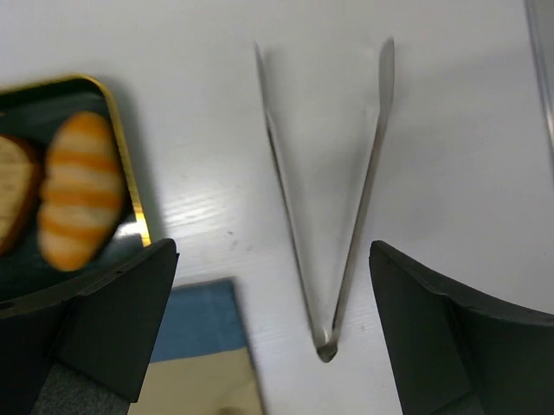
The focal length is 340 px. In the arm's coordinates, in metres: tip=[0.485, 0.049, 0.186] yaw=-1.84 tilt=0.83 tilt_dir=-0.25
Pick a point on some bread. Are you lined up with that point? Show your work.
Bread: pixel (83, 186)
Going straight down, the gripper lands at: (283, 220)
Error right in the picture: about -0.154 m
Error up in the picture: about 0.028 m
Picture right, in the arm's axes = (cos(yaw), sin(yaw)) = (cos(-1.84), sin(-1.84)) = (-0.266, -0.964)
Picture up, in the arm's axes = (-sin(yaw), cos(yaw)) = (0.964, -0.266)
Move = error right * picture right + error up * picture up = -0.154 * (-0.266, -0.964) + 0.028 * (0.964, -0.266) = (0.068, 0.141) m
New position = tip + move = (0.485, 0.049) + (0.068, 0.141) = (0.553, 0.190) m
Length of the move = sqrt(0.068^2 + 0.141^2) = 0.157 m
Lined up (within 0.02 m)? 0.157 >= 0.02, so no
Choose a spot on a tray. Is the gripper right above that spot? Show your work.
Tray: pixel (33, 108)
Going straight down, the gripper lands at: (283, 220)
Error right in the picture: about -0.212 m
Error up in the picture: about 0.095 m
Picture right, in the arm's axes = (cos(yaw), sin(yaw)) = (cos(-1.84), sin(-1.84)) = (-0.266, -0.964)
Picture up, in the arm's axes = (-sin(yaw), cos(yaw)) = (0.964, -0.266)
Move = error right * picture right + error up * picture up = -0.212 * (-0.266, -0.964) + 0.095 * (0.964, -0.266) = (0.148, 0.179) m
New position = tip + move = (0.485, 0.049) + (0.148, 0.179) = (0.633, 0.228) m
Length of the move = sqrt(0.148^2 + 0.179^2) = 0.232 m
Lined up (within 0.02 m)? 0.232 >= 0.02, so no
